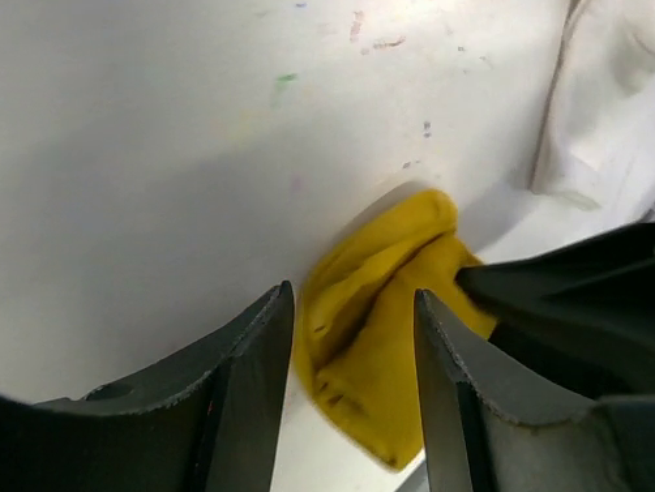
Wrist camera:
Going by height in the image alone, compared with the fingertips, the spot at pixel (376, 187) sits higher.
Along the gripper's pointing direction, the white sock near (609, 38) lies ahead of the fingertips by 17.2 centimeters.
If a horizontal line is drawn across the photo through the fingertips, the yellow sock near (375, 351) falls below it.
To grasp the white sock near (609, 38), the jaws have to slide right.
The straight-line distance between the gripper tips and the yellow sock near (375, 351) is 2.9 centimeters.
